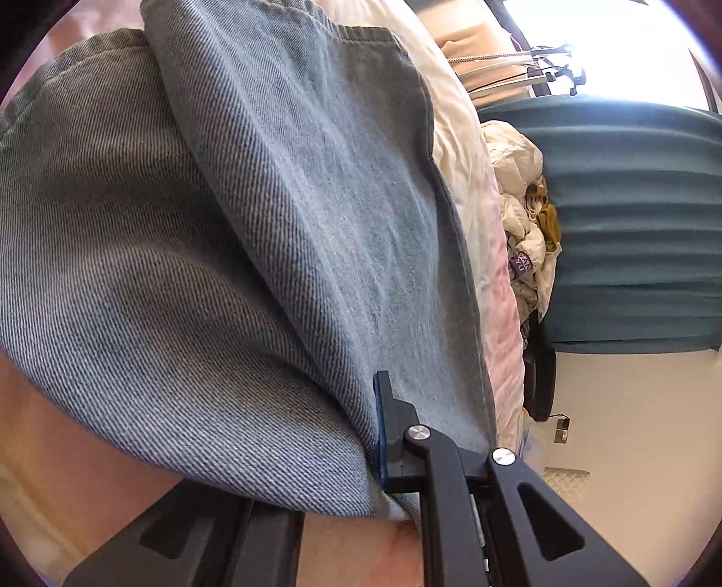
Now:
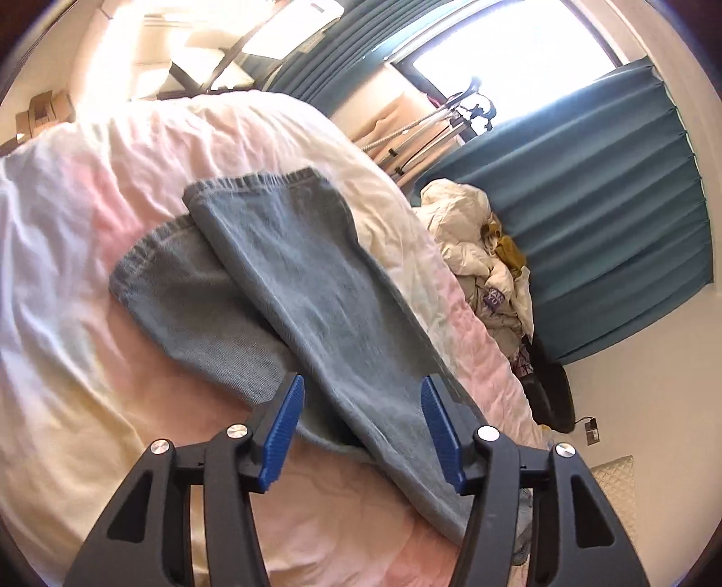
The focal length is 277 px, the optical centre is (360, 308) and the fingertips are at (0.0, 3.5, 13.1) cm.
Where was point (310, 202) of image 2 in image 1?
[376, 74]
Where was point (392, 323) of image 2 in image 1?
[444, 282]
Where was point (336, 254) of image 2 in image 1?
[398, 163]
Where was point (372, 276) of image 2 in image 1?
[440, 211]
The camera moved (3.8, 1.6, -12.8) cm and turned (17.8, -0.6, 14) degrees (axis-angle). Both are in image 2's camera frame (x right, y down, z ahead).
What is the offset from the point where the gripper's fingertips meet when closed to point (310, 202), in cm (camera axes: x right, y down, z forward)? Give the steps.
Match in image 1: (376, 74)
Lens distortion: too large to triangulate
Depth by eye ≈ 31.4 cm
Right of the camera ≈ -6.0 cm
Down from the camera ≈ -12.7 cm
From the fingertips = (right, down, depth) - fingertips = (-6.0, -12.7, 31.4) - (0.0, 3.5, 13.1) = (-6.0, -16.2, 18.3) cm
Between the fingers? no
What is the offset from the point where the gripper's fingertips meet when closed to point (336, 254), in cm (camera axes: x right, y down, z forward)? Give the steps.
Match in image 1: (398, 163)
Lens distortion: large, but it mostly cancels out here
Without the rotation = (398, 163) rotated by (-17.8, 0.6, -14) degrees = (374, 255)
Shift in x = 374 - 336 = 38 px
Pixels from centre = 374 - 360 = 14 px
Depth = (focal length * move right - pixels from centre * move ahead) / shift = (277 * 3.8 - 14 * (-12.8)) / 38 = (1052.6 - (-179.2)) / 38 = 1231.8 / 38 = 32.4 cm
Right of the camera = (x - centre x) * depth / focal length = (336 - 360) * 32.4 / 277 = -2.8 cm
Down from the camera = (y - centre y) * depth / focal length = (254 - 308) * 32.4 / 277 = -6.3 cm
From the fingertips = (right, down, depth) - fingertips = (-2.8, -6.3, 32.4) - (0.0, 3.5, 13.1) = (-2.8, -9.8, 19.3) cm
Between the fingers? no
